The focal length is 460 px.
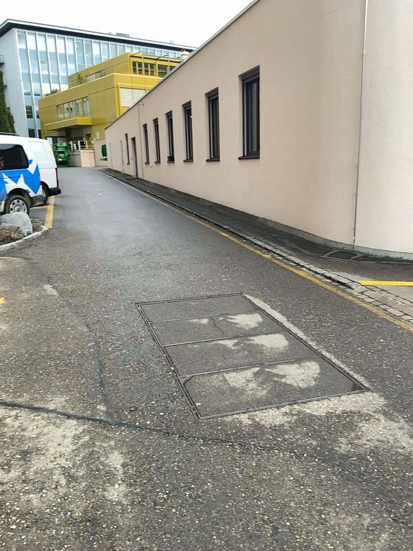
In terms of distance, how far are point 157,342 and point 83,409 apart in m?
1.10

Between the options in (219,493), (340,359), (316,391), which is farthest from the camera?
(340,359)

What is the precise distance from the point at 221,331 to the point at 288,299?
45.3 inches

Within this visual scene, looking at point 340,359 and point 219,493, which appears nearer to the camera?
point 219,493

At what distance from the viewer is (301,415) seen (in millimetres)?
2766

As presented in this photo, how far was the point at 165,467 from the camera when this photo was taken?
2285 millimetres

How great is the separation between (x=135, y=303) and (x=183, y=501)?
2.86 m

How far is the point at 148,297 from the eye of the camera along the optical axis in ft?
16.3

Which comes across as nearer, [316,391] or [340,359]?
[316,391]

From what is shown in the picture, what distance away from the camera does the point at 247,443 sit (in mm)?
2486

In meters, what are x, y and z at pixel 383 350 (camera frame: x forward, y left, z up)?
(3.66, -1.41, -0.65)

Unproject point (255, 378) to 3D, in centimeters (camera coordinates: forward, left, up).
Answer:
(322, -35, -77)

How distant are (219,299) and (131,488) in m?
2.90

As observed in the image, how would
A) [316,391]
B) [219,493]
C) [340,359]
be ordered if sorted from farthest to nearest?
[340,359], [316,391], [219,493]

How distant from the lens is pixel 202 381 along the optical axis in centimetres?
319

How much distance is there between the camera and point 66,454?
2375 millimetres

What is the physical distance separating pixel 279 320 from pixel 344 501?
230 cm

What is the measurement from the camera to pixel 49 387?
3.06 metres

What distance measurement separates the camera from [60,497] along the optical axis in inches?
81.7

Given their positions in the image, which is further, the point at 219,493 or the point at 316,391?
the point at 316,391

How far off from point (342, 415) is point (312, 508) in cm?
83

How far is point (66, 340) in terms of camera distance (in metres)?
3.83

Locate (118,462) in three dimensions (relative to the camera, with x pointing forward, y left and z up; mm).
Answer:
(2312, 440, -974)
